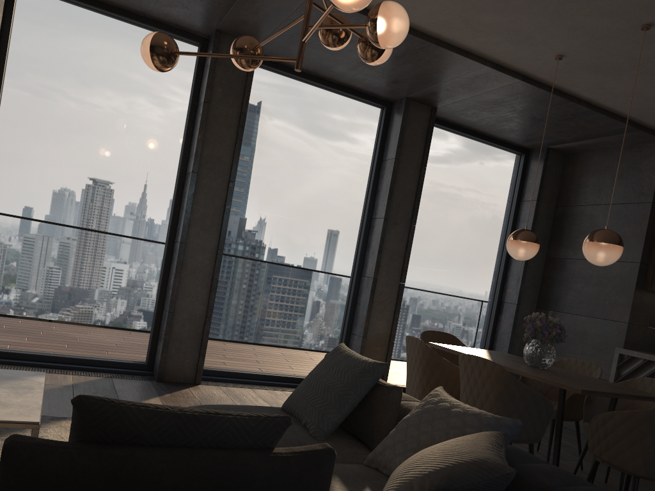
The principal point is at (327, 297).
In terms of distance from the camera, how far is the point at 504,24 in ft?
12.7

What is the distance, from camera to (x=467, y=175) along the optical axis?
6.31 meters

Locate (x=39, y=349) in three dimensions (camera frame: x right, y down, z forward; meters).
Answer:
(-2.39, 0.43, 4.68)

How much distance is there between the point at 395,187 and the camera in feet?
18.5

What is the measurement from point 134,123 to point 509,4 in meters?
3.07

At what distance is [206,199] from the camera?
4857 millimetres

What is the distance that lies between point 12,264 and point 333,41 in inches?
124

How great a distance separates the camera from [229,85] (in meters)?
4.84

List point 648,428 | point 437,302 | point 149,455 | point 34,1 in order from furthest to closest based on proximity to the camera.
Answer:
point 437,302
point 34,1
point 648,428
point 149,455

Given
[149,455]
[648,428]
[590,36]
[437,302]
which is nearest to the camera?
[149,455]

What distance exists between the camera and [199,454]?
1328mm

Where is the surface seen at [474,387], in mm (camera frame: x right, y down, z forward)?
(863, 528, 3320)

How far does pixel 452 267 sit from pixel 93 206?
3.76m

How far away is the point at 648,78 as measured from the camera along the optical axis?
431 centimetres

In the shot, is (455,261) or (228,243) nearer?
(228,243)

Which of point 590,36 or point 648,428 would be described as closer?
point 648,428

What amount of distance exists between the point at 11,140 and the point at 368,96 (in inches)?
127

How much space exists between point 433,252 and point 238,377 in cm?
251

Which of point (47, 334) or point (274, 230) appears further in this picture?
point (274, 230)

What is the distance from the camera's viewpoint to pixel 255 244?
17.6 ft

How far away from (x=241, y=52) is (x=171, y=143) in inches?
79.2

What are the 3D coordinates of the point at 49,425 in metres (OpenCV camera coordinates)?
(-1.59, 0.73, 3.23)

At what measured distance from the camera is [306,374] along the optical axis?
574cm
